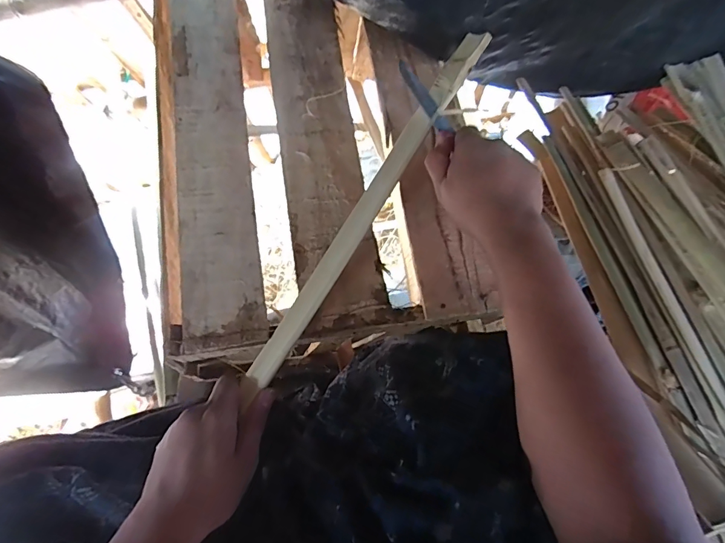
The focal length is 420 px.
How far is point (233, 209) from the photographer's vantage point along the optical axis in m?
0.43

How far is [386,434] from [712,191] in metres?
0.58

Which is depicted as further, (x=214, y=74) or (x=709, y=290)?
(x=709, y=290)

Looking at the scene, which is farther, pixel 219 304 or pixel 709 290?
pixel 709 290

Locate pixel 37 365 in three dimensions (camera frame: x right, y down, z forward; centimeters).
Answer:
(-64.7, 18.7, 83.0)

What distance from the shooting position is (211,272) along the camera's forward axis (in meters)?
0.40

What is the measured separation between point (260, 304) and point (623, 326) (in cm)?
45.6

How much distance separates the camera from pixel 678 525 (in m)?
0.24

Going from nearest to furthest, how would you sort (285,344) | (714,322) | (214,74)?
1. (285,344)
2. (214,74)
3. (714,322)

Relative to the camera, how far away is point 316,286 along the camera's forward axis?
38.9 cm

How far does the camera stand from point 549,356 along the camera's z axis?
30.0cm

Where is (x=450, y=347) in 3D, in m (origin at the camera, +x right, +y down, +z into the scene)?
(0.083, 0.071, 0.391)

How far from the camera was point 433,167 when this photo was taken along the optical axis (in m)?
0.39

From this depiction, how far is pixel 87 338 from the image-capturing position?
90.3 cm

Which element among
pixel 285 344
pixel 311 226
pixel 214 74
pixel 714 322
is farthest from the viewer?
pixel 714 322

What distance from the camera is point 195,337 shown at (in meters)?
0.38

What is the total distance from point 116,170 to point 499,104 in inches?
45.75

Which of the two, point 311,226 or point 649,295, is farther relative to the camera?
point 649,295

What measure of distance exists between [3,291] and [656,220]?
1.00 meters

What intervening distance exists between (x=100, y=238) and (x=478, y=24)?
0.79 m

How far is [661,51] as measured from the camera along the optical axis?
2.007ft

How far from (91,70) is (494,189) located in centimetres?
90.6

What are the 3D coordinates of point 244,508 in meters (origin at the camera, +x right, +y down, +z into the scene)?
(-0.106, 0.214, 0.377)
